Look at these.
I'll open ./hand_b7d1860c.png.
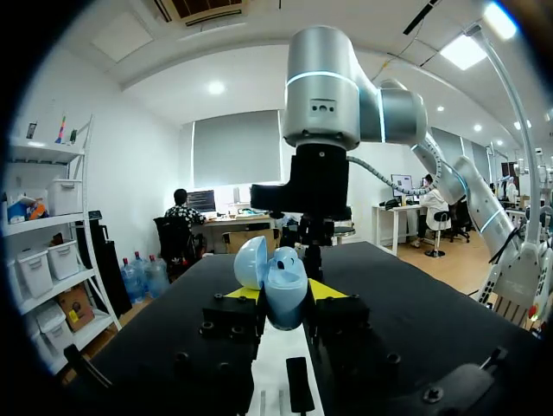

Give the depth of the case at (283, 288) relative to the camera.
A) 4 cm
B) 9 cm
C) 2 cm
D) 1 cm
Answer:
B
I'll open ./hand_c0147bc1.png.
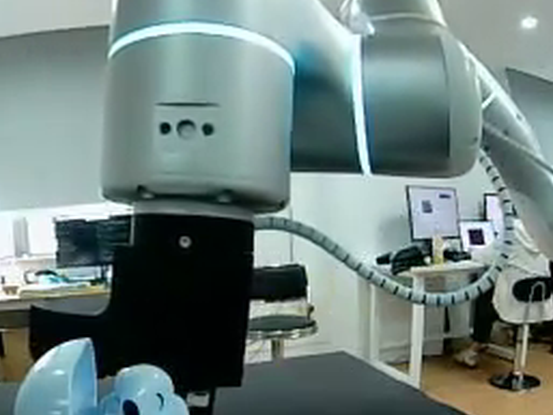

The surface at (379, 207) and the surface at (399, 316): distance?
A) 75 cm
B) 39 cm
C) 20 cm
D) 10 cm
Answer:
A
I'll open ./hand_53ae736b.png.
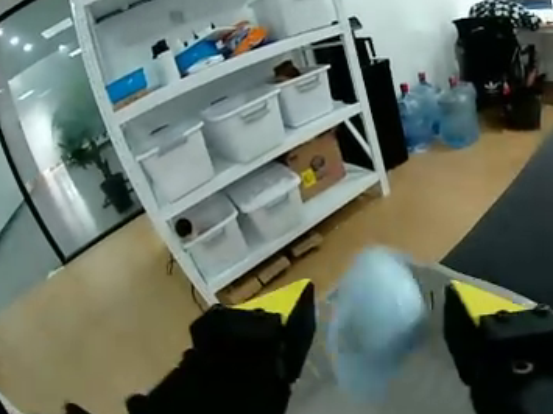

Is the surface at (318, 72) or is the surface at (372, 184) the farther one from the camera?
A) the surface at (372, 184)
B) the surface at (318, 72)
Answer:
A
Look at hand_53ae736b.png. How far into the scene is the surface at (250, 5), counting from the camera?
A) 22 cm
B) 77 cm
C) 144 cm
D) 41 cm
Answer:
C
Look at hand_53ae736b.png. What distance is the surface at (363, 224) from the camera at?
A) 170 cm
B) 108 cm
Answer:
A
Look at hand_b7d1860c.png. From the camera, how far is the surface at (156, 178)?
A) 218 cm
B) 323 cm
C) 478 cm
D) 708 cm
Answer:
A
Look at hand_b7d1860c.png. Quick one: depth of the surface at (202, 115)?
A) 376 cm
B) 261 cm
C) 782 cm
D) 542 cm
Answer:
B
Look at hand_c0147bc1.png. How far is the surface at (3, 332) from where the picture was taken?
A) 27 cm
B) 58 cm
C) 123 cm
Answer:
C
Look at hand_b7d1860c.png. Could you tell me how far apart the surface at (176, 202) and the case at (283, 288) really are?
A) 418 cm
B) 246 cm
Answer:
B
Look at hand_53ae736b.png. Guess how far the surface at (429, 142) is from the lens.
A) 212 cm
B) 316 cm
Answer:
A
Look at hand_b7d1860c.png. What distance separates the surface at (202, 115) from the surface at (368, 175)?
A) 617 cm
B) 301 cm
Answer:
B
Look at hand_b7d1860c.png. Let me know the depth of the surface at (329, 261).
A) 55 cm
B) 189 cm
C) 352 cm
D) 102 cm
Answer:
A
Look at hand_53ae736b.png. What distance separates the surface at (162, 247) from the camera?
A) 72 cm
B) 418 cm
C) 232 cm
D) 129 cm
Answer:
C
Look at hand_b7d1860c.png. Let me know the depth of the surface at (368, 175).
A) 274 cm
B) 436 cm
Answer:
A
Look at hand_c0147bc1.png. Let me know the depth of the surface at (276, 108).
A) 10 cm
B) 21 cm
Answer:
B
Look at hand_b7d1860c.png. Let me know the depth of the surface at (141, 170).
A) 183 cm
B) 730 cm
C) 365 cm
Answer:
A
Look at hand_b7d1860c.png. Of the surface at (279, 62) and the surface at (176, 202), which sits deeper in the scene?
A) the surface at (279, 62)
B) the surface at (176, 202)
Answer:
B
